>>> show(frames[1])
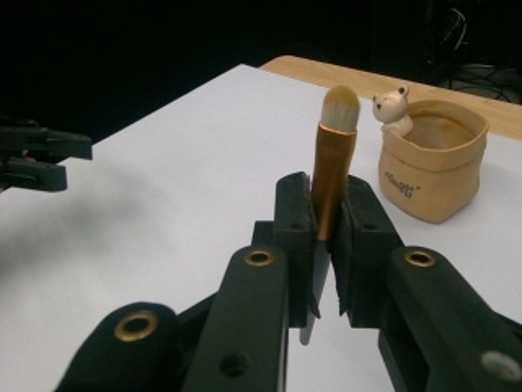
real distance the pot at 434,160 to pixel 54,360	33.0 cm
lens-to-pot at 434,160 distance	24.5 cm
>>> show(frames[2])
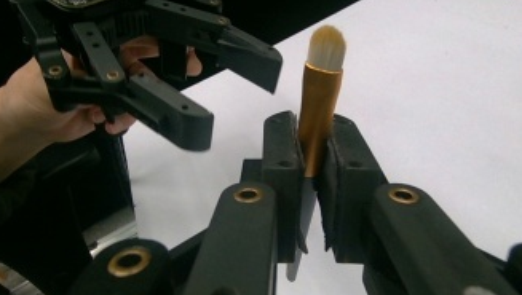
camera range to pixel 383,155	27.2 cm
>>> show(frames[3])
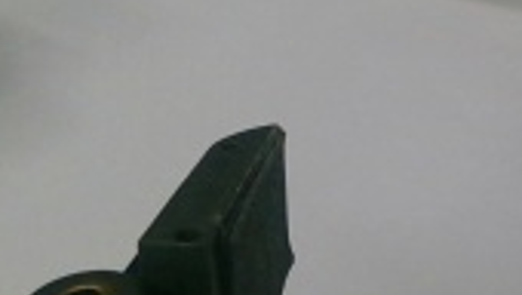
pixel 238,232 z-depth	8.0 cm
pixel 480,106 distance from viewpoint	23.5 cm
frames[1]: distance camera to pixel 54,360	29.4 cm
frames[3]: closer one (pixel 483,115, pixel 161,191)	pixel 483,115
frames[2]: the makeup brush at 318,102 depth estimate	8.5 cm
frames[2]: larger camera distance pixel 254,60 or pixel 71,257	pixel 71,257
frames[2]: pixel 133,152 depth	42.6 cm
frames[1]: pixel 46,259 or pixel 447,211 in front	pixel 447,211
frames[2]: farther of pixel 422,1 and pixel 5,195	pixel 422,1
